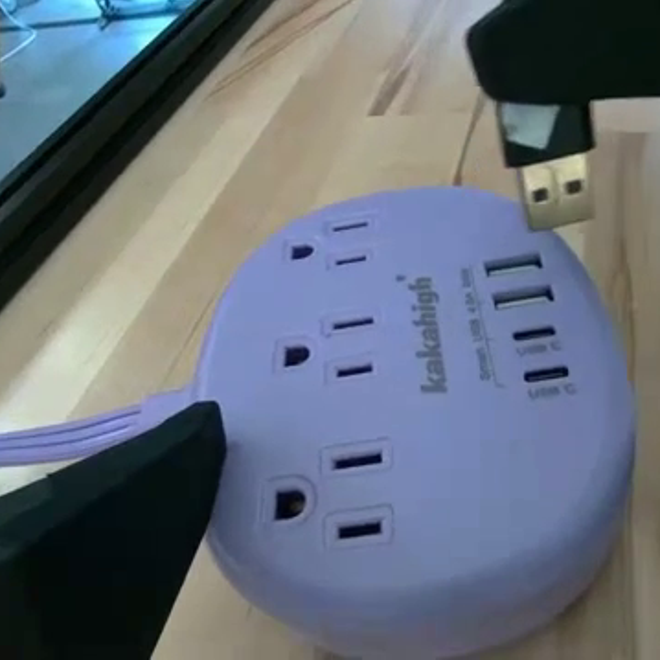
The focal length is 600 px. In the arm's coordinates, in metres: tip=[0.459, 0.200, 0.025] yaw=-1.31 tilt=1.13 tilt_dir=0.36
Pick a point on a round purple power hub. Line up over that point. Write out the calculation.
Round purple power hub: pixel (414, 377)
Where the gripper would land: (451, 439)
Gap right in the picture ~ -0.005 m
Gap up in the picture ~ 0.006 m
Picture right, in the arm's axes = (cos(yaw), sin(yaw)) = (cos(-1.31), sin(-1.31)) = (0.258, -0.966)
Picture up, in the arm's axes = (-sin(yaw), cos(yaw)) = (0.966, 0.258)
Move = gap right * picture right + gap up * picture up = -0.005 * (0.258, -0.966) + 0.006 * (0.966, 0.258) = (0.005, 0.006) m
Goal = tip + move = (0.459, 0.200) + (0.005, 0.006) = (0.464, 0.206) m
Length of the move = sqrt(0.005**2 + 0.006**2) = 0.008 m
Lined up already (within 0.02 m)? 0.008 < 0.02, so yes
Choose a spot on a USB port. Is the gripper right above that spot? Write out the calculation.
USB port: pixel (528, 295)
Where the gripper would land: (451, 439)
Gap right in the picture ~ 0.018 m
Gap up in the picture ~ 0.025 m
Picture right, in the arm's axes = (cos(yaw), sin(yaw)) = (cos(-1.31), sin(-1.31)) = (0.258, -0.966)
Picture up, in the arm's axes = (-sin(yaw), cos(yaw)) = (0.966, 0.258)
Move = gap right * picture right + gap up * picture up = 0.018 * (0.258, -0.966) + 0.025 * (0.966, 0.258) = (0.029, -0.011) m
Goal = tip + move = (0.459, 0.200) + (0.029, -0.011) = (0.488, 0.189) m
Length of the move = sqrt(0.029**2 + (-0.011)**2) = 0.031 m
Lined up (within 0.02 m)? 0.031 >= 0.02, so no
